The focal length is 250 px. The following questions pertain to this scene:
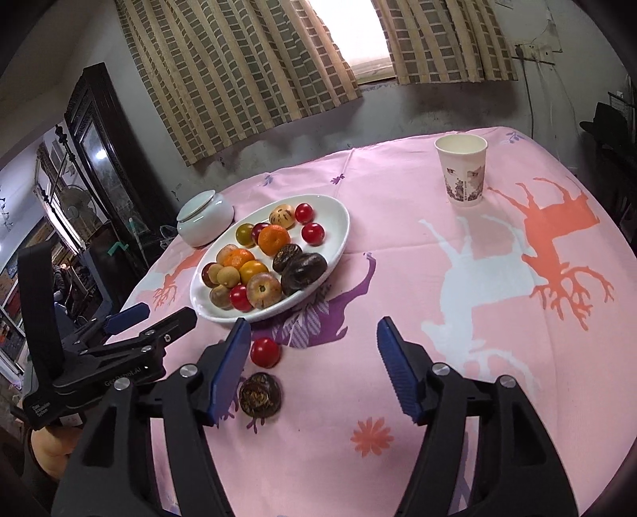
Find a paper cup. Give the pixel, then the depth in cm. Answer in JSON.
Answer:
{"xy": [462, 175], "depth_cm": 24.6}

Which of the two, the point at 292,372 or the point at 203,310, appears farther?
the point at 203,310

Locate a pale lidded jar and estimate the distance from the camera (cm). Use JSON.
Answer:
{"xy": [205, 215], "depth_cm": 46.8}

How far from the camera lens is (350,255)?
1.000 ft

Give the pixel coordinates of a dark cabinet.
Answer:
(96, 159)

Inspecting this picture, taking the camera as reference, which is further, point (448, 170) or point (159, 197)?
point (159, 197)

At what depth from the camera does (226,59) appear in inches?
27.45

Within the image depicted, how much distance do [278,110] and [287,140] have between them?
0.190 m

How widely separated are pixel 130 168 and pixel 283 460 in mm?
1569

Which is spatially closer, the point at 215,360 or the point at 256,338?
the point at 215,360

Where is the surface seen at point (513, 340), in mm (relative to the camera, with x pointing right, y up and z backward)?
(162, -66, -143)

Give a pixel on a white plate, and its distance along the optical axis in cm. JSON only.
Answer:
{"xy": [339, 223], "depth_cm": 33.0}

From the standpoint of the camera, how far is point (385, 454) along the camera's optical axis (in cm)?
13.1

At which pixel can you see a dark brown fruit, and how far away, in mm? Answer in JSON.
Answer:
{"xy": [260, 395], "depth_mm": 185}

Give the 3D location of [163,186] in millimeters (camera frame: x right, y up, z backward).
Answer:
(-998, 478, -1329)

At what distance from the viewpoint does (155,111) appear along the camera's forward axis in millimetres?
964

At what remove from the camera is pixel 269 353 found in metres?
0.220

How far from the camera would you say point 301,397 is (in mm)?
192

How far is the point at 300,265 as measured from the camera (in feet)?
0.746

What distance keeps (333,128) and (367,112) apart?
0.534ft

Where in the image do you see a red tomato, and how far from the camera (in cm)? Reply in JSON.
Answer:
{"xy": [265, 352], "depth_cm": 21.9}

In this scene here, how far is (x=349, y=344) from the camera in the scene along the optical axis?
8.49 inches

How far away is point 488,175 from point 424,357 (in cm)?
35.3
